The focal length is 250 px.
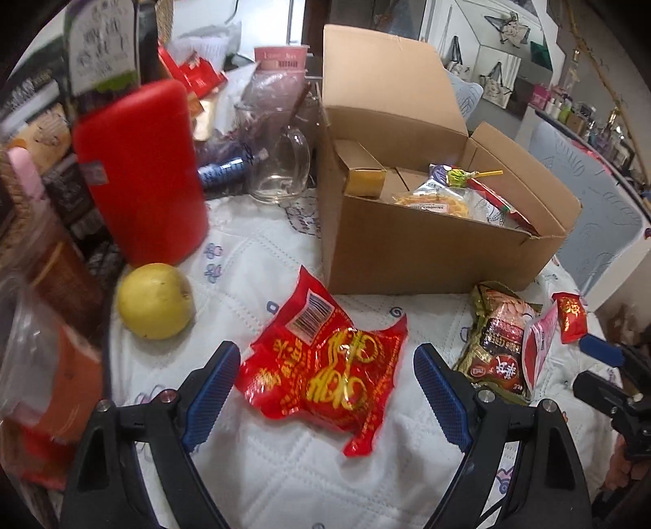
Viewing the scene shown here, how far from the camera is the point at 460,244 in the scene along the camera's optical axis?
0.470 feet

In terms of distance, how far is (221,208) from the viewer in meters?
0.247

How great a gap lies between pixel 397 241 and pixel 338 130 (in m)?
0.230

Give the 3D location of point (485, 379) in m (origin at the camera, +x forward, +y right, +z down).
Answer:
(0.139, 0.114, 0.073)

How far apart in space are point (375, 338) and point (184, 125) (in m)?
0.197

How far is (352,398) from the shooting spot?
116mm

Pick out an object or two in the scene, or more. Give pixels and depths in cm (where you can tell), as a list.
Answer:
- tall red cylindrical canister (143, 171): 12.3 cm
- small gold carton (364, 173): 24.5 cm
- clear glass mug (281, 162)
- yellow apple (155, 300): 12.5 cm
- open brown cardboard box (427, 252): 15.1 cm

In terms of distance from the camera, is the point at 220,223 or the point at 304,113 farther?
the point at 304,113

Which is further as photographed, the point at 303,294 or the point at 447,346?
the point at 447,346

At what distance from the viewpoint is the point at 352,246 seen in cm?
14.8

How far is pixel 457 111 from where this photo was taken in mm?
295

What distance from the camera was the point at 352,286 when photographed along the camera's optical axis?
180mm

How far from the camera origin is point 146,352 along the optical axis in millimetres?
142

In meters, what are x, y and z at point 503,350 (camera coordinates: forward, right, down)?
(0.141, 0.130, 0.055)

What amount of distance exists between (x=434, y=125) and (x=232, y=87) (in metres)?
0.294

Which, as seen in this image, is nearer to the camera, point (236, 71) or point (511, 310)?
point (511, 310)

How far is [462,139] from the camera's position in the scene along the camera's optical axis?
30.1 centimetres

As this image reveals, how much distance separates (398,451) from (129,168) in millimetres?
246
